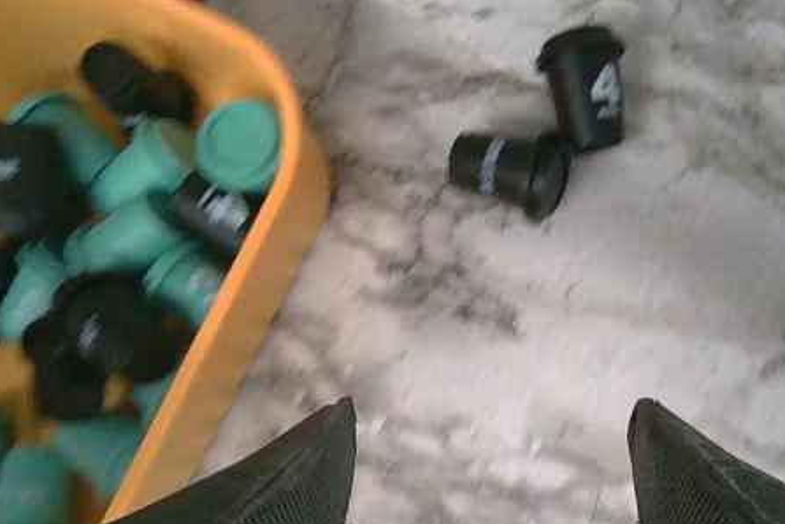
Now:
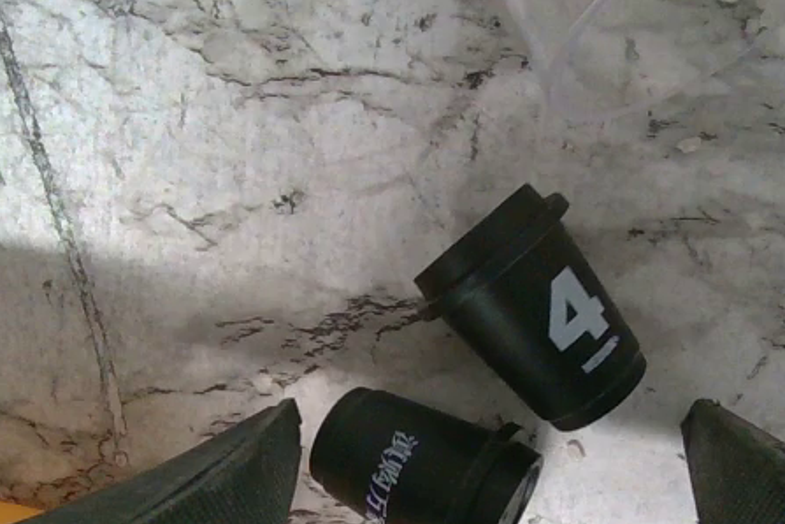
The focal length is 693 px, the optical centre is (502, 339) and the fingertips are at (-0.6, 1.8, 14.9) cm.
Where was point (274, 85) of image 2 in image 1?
out of view
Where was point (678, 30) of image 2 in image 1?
[703, 8]
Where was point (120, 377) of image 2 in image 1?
[344, 66]
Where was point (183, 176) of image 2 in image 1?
out of view
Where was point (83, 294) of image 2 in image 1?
[345, 18]
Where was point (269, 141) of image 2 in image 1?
out of view
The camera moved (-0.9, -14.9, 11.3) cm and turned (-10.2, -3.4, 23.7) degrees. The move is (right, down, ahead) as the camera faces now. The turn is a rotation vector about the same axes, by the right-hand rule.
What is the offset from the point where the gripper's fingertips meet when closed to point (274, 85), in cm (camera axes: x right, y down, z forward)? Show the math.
In image 1: out of view, so can't triangulate
Depth ~ 15.8 cm
Right of the camera = (x - centre x) * depth / focal length = (274 - 502) * 15.8 / 693 = -5.2 cm
Down from the camera = (y - centre y) * depth / focal length = (85 - 339) * 15.8 / 693 = -5.8 cm
Offset = (right, down, depth) - fingertips = (-5.2, -5.8, 15.8) - (-0.6, 1.8, 14.9) = (-4.6, -7.6, 0.9) cm
Would the fingertips close on that exact spot? no
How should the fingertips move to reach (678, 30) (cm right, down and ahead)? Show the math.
In image 1: (703, 8)
Lens distortion: small
Without the rotation = (703, 8) rotated by (10.2, 3.4, -23.7) degrees = (575, -235)
Parallax in y = -235 - 30 = -265 px
Pixels from centre = -235 - 339 = -574 px
Depth = (focal length * move down - pixels from centre * move ahead) / parallax = (693 * (-14.9) - (-574) * 11.3) / (-265) = (-10325.7 - (-6486.2)) / (-265) = -3839.5 / (-265) = 14.5 cm
Right of the camera = (x - centre x) * depth / focal length = (678 - 502) * 14.5 / 693 = 3.7 cm
Down from the camera = (y - centre y) * depth / focal length = (30 - 339) * 14.5 / 693 = -6.5 cm
Offset = (right, down, depth) - fingertips = (3.7, -6.5, 14.5) - (-0.6, 1.8, 14.9) = (4.3, -8.3, -0.4) cm
Would the fingertips close on that exact spot? no
